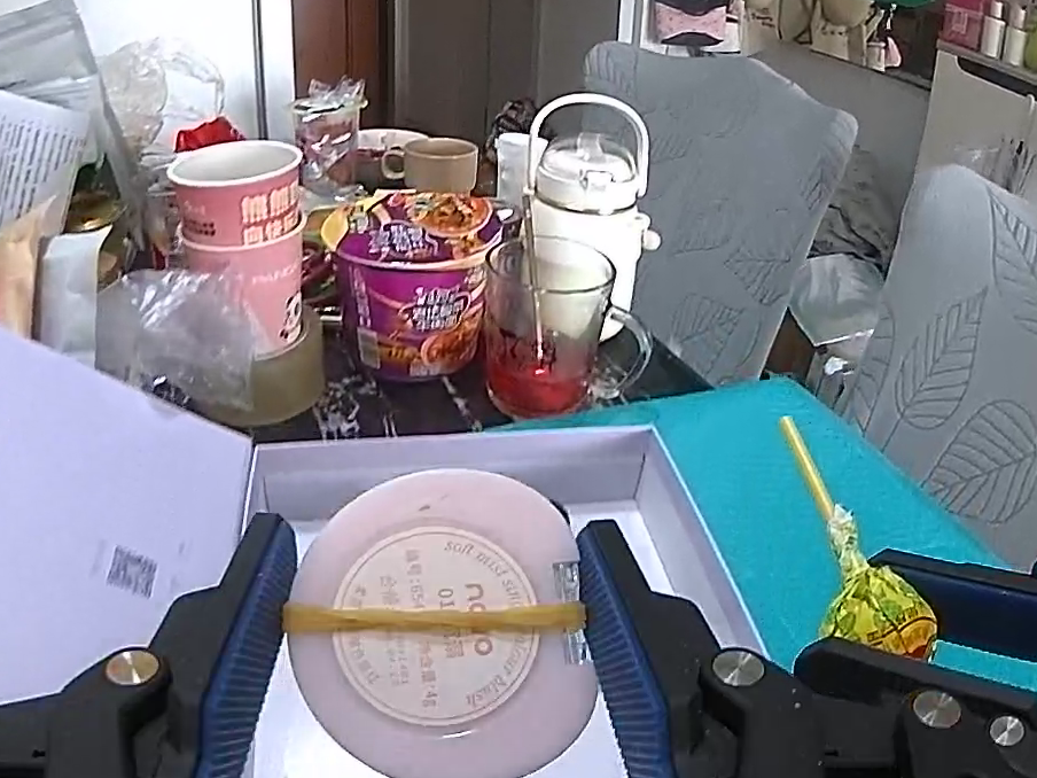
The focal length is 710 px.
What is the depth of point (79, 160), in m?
0.45
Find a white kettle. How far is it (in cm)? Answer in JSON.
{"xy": [592, 174], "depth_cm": 48.8}
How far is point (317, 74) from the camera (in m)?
3.63
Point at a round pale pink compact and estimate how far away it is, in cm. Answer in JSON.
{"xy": [439, 708], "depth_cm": 9.8}
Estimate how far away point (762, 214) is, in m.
0.69
